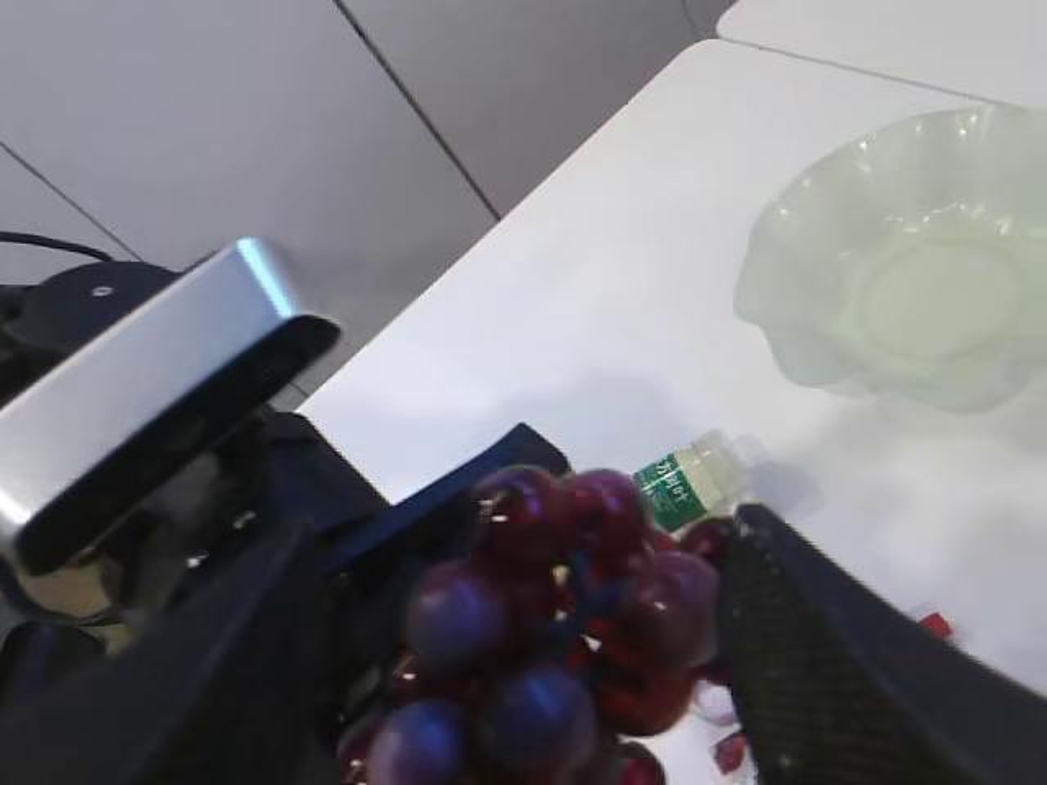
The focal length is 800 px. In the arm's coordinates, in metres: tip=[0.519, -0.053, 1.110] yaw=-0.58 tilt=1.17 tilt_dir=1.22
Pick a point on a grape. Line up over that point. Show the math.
Grape: pixel (557, 604)
Going straight down, the gripper lands at: (598, 601)
Gap right in the image ≈ -0.007 m
Gap up in the image ≈ 0.000 m
Image right, in the arm's axes = (cos(yaw), sin(yaw)) = (cos(-0.58), sin(-0.58)) = (0.836, -0.548)
Image up, in the arm's axes = (-sin(yaw), cos(yaw)) = (0.548, 0.836)
Move = gap right · image right + gap up · image up = -0.007 · (0.836, -0.548) + 0.000 · (0.548, 0.836) = (-0.006, 0.004) m
Target = tip + move = (0.519, -0.053) + (-0.006, 0.004) = (0.513, -0.049) m
Length of the move = √((-0.006)² + 0.004²) = 0.007 m
Lined up before the move (within 0.02 m)? 0.007 < 0.02, so yes
